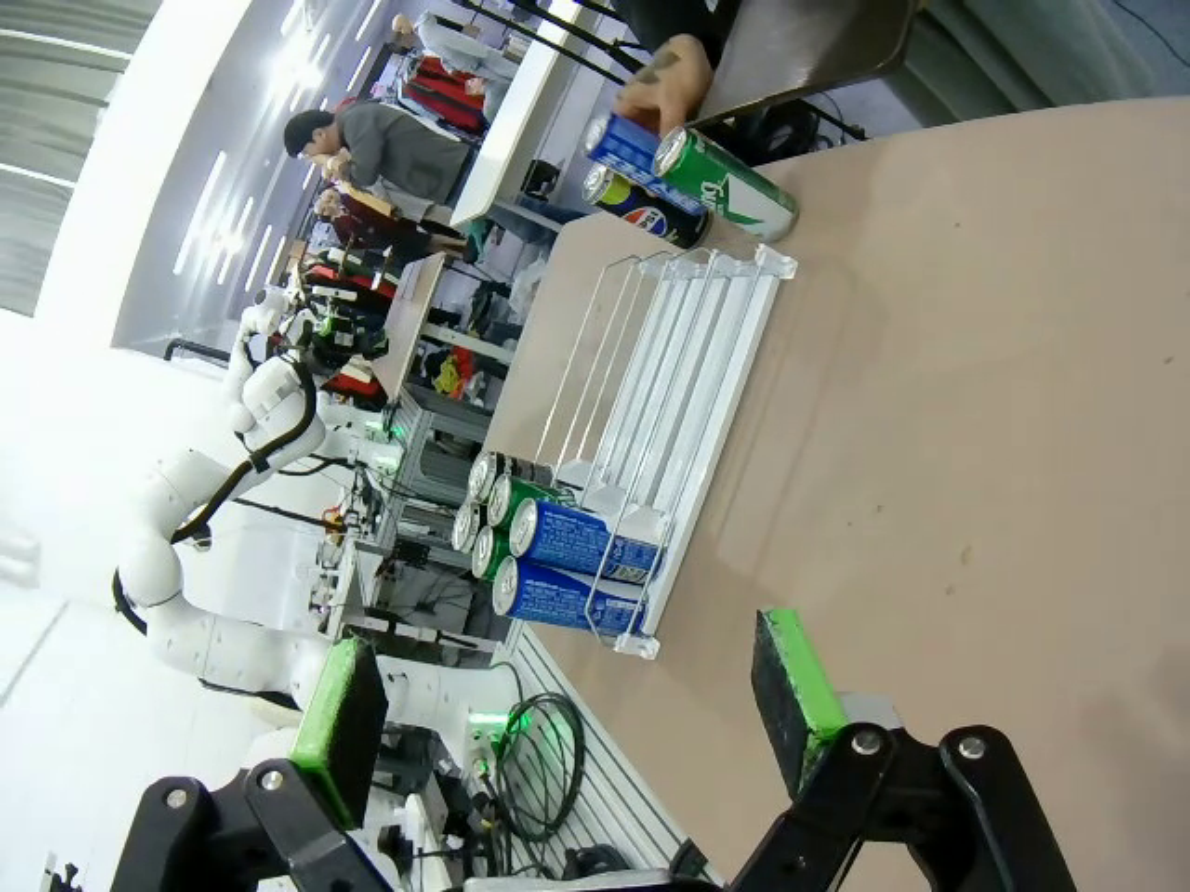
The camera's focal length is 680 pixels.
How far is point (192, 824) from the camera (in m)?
0.078
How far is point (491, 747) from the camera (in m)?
1.074
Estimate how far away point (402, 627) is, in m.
3.040
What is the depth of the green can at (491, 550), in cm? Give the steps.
True size: about 4.9 cm
Edges: (479, 579), (499, 532)
Size in the image = sqrt((499 - 479)^2 + (579 - 532)^2) = 51 px
Distance from the camera = focal length * true size / size in the image = 680 * 4.9 / 51 = 65.3 cm
